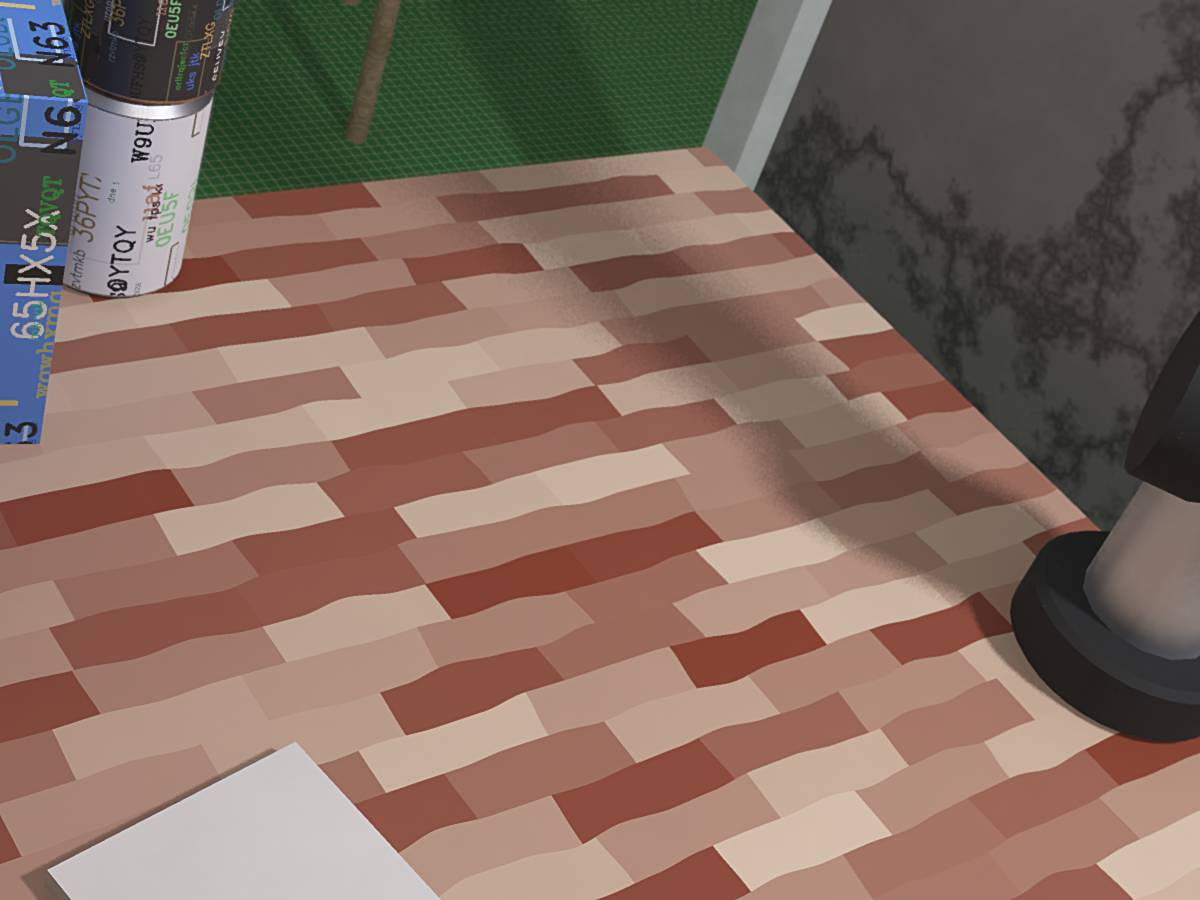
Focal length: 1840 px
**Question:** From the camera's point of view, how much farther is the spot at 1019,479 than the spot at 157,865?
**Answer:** The offset in depth of the spot at 1019,479 relative to the spot at 157,865 is 360 mm.

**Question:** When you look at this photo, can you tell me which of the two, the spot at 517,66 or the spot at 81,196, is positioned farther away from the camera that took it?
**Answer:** Of the spot at 517,66 and the spot at 81,196, the one farther from the camera is the spot at 517,66.

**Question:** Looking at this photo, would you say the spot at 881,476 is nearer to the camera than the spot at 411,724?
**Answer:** No

